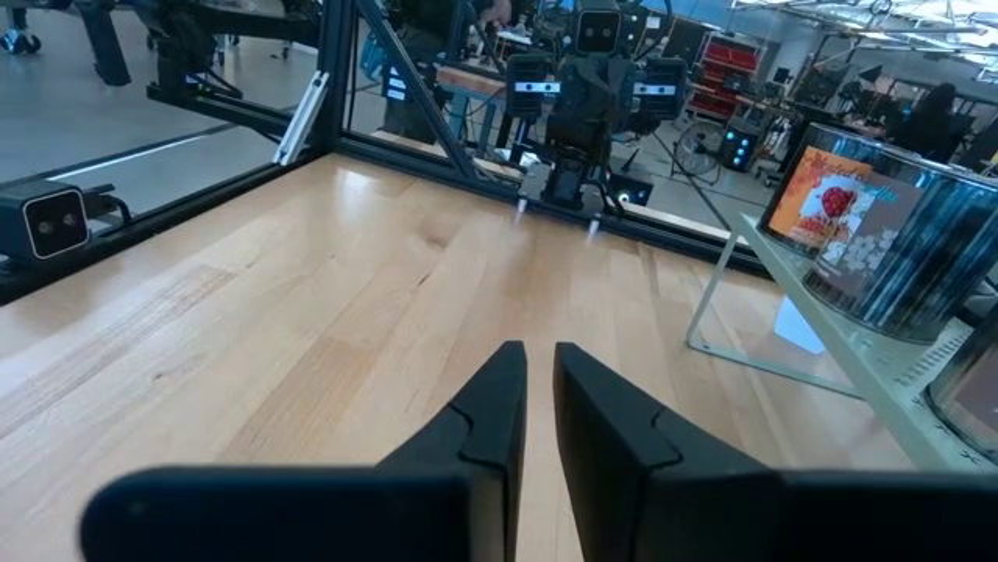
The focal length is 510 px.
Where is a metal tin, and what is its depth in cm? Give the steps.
Pixel: (902, 264)
Opposite edges: (866, 325), (957, 174)
Size in the image = √((957 - 866)² + (325 - 174)²) = 176 px
True size ≈ 8.9 cm
Distance = focal length × true size / size in the image = 510 × 8.9 / 176 = 25.8 cm
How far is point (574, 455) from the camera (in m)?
0.090
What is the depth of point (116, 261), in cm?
39.6
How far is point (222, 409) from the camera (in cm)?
29.6
